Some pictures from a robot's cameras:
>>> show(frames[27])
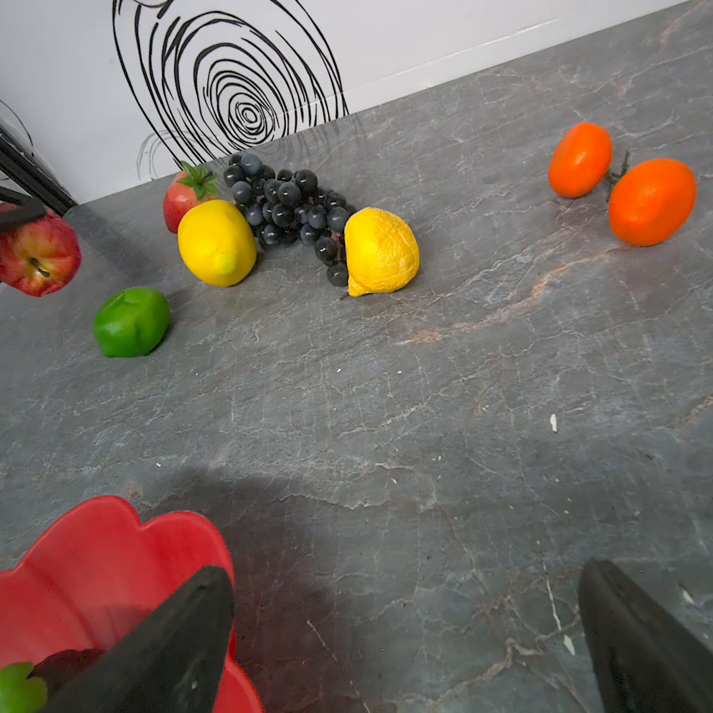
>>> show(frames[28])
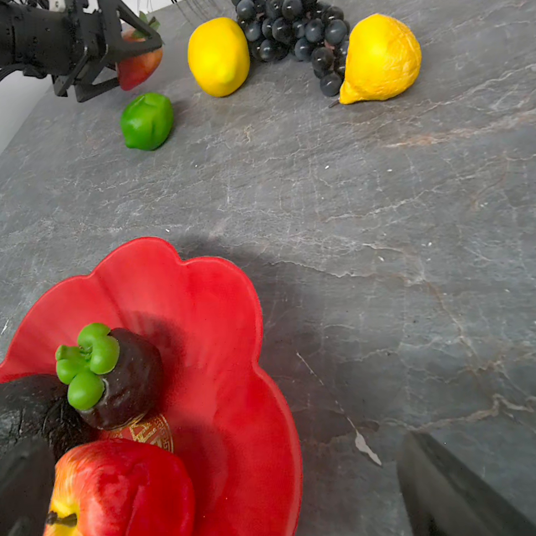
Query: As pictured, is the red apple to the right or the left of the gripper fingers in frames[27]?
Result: Left.
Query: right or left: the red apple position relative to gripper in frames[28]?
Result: Left.
